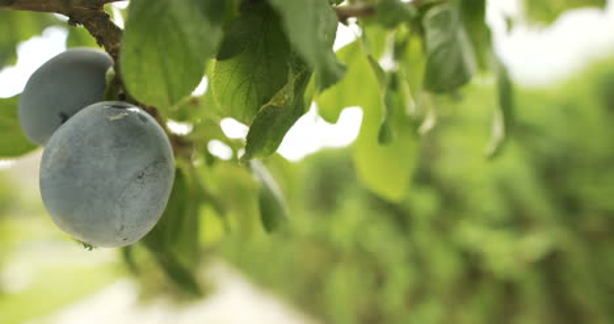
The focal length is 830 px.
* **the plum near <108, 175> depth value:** 241 millimetres
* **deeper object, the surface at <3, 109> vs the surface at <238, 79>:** the surface at <3, 109>
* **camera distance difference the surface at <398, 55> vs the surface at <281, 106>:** 122 millimetres
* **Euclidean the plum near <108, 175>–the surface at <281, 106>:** 54 millimetres
